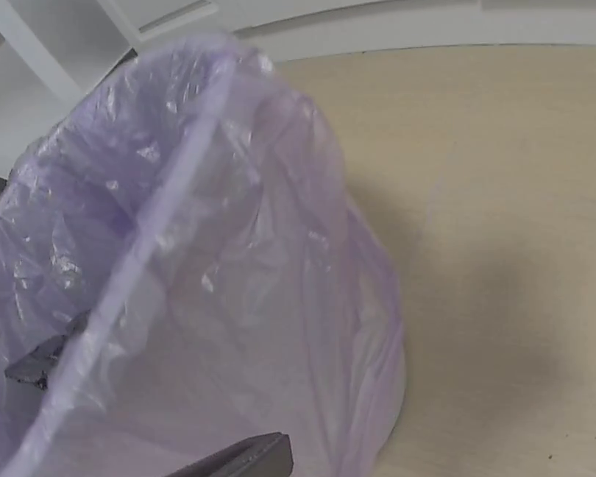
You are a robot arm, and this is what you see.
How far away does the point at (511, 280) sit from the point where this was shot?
around 27.0cm

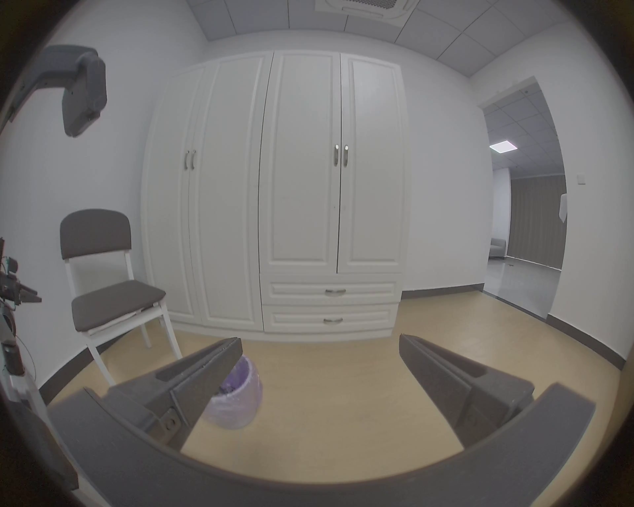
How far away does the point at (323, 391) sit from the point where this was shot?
around 62.6cm

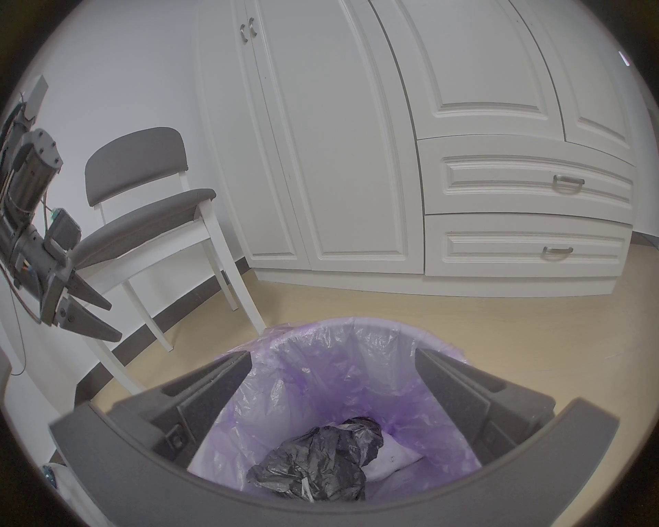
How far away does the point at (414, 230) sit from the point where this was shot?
around 44.5cm

